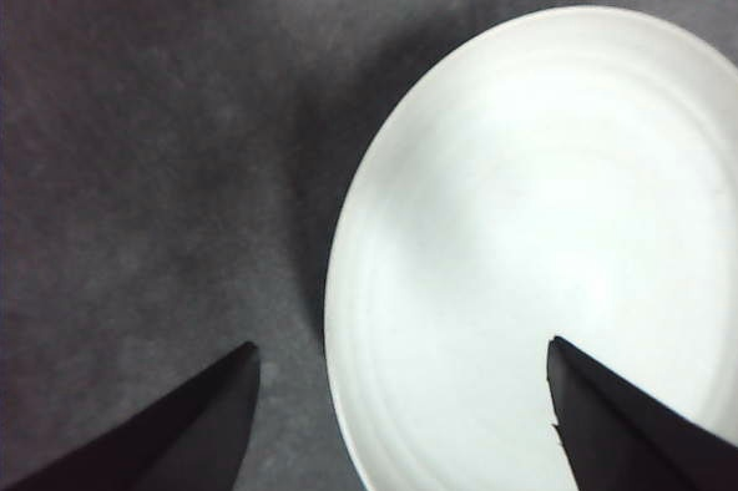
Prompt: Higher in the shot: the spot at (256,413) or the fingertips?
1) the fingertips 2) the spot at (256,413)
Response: 1) the fingertips

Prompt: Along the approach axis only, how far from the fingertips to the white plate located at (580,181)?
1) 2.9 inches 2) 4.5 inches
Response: 2) 4.5 inches

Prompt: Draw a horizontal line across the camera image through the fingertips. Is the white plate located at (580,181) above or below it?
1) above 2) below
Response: 1) above

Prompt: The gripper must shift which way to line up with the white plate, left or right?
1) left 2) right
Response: 2) right

